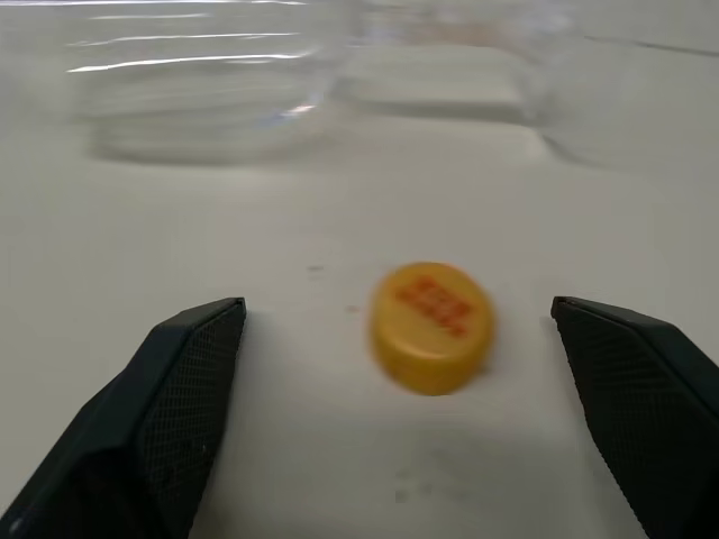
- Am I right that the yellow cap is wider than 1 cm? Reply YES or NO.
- YES
